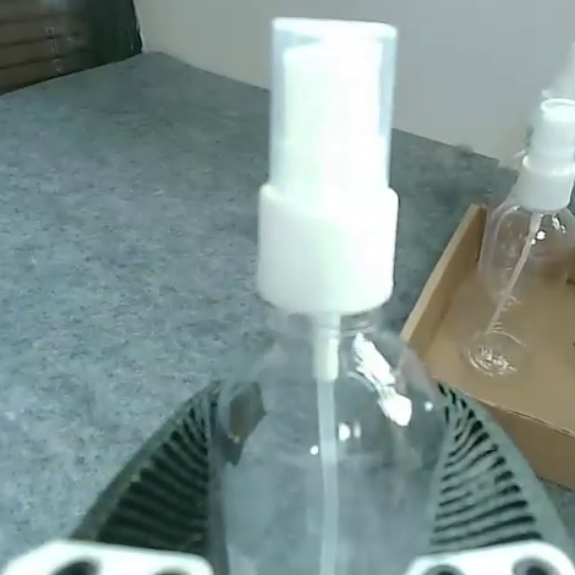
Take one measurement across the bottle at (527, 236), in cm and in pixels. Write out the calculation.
Actual size ≈ 4.1 cm
Endpoints: (486, 224), (574, 250)
Size in pixels = √((574 − 486)² + (250 − 224)²) = 92 px
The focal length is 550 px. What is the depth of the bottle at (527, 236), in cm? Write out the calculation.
Depth = focal length × actual size ÷ size in pixels = 550 × 4.1 ÷ 92 = 24.5 cm
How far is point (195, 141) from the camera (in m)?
0.509
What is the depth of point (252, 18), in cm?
57.2
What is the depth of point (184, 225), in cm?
40.0
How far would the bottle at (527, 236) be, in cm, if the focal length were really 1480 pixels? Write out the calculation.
Depth = focal length × actual size ÷ size in pixels = 1480 × 4.1 ÷ 92 = 66.0 cm
